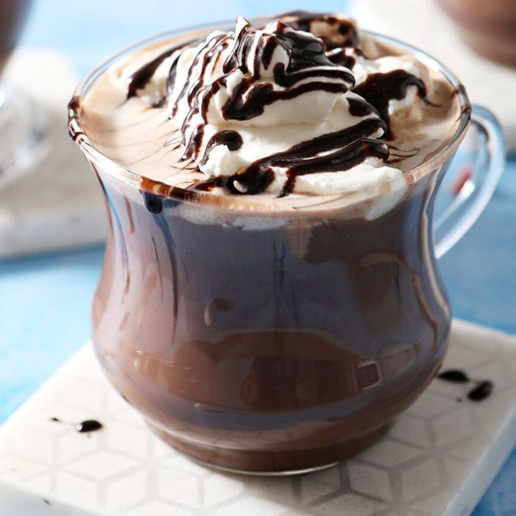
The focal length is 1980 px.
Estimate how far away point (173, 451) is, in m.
0.459
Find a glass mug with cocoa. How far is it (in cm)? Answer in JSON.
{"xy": [275, 232], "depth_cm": 41.2}
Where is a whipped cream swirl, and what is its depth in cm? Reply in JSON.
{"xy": [282, 107], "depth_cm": 42.3}
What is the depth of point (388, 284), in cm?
43.5
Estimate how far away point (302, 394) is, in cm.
43.0
